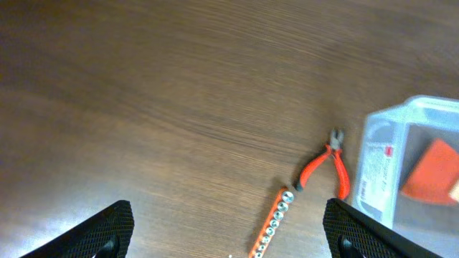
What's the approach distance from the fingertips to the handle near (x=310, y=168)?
21.8 cm
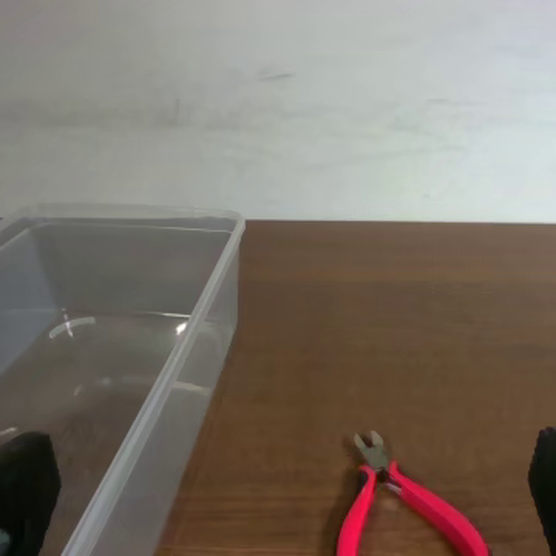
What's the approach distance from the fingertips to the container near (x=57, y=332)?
28.9 cm
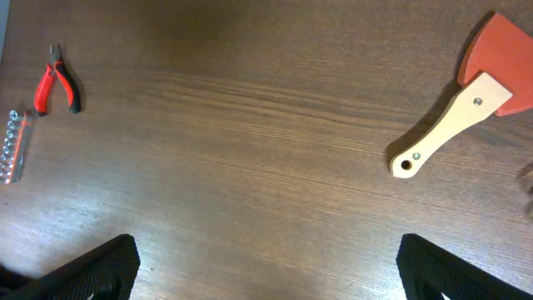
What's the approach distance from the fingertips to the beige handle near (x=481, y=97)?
18.9 cm
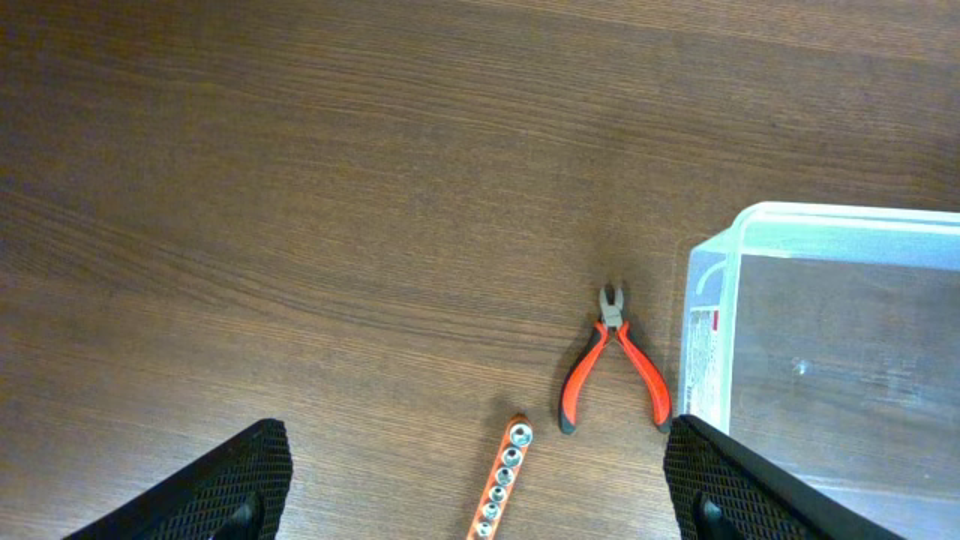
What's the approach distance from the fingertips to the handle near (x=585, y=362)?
21.5 cm
